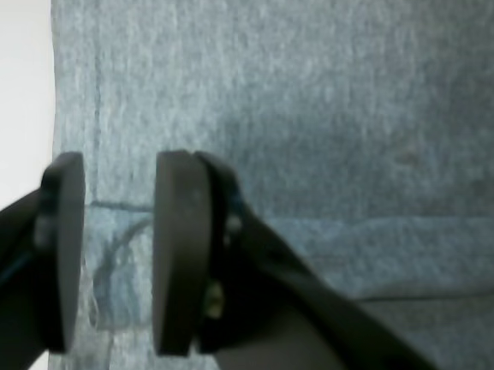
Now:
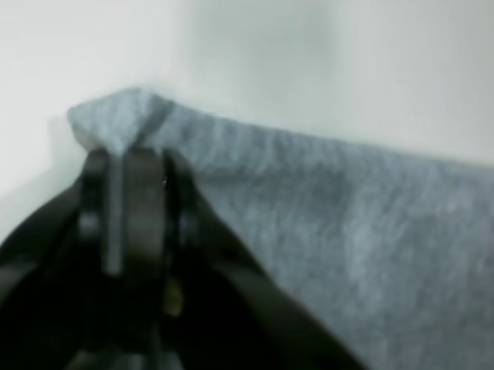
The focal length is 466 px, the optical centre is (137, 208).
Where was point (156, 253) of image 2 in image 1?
moved
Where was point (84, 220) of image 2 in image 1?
on the gripper
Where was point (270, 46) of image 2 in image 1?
out of view
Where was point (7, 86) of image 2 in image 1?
out of view
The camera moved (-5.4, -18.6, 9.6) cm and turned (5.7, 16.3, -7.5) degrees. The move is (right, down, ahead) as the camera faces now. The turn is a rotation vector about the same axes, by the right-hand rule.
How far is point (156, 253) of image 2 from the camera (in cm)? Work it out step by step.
Match in image 1: it moved, so can't triangulate
Estimated depth: about 9.5 cm
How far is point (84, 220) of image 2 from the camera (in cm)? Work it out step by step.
Match in image 1: it moves with the camera, so can't triangulate
Estimated depth: about 9.6 cm
